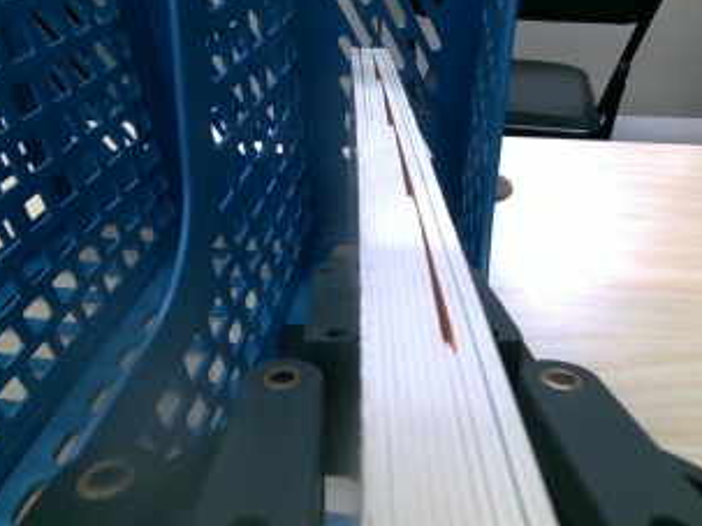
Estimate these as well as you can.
i need the depth for the thin book at pixel column 406, row 279
Use cm. -> 8.5
What's the depth of point column 295, row 307 in this frame (cm)? -> 25.9
Along the viewing direction, how far away is point column 698, row 112 (cm)? -> 153.1
Distance from point column 295, row 307 to the thin book at pixel column 406, row 279 (cm)? -> 17.9
If you stretched a string from point column 31, row 427 straight to point column 445, row 137, how long would it be (cm)? -> 23.1
